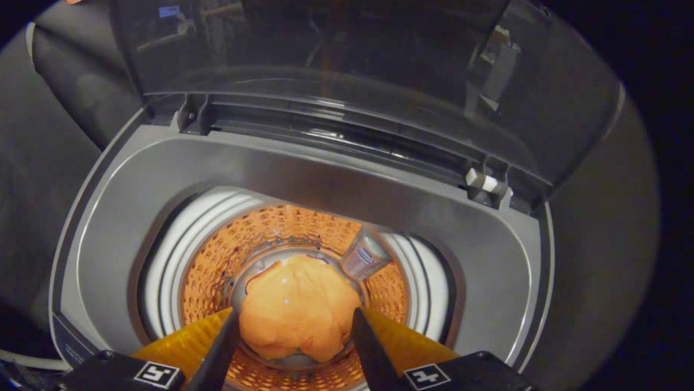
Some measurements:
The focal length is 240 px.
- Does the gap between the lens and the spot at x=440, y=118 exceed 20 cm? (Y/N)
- N
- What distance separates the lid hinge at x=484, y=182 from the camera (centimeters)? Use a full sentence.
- The lid hinge at x=484, y=182 appears at a camera distance of 16.2 cm.
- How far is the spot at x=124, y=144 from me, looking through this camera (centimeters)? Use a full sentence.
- Relative to the camera, the spot at x=124, y=144 sits at a depth of 14.2 cm.
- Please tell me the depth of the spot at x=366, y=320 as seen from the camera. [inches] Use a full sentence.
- The estimated depth of the spot at x=366, y=320 from the camera is 5.0 in.
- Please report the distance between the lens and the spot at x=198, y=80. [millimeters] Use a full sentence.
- The distance between the lens and the spot at x=198, y=80 is 144 mm.
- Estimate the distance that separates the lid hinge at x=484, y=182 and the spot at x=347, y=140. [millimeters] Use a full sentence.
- distance from the lid hinge at x=484, y=182 to the spot at x=347, y=140 is roughly 109 mm
